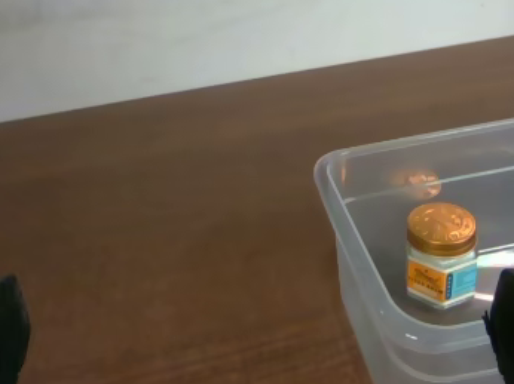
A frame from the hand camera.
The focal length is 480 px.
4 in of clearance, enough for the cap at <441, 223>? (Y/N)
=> Y.
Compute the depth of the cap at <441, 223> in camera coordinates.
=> About 28.2 cm.
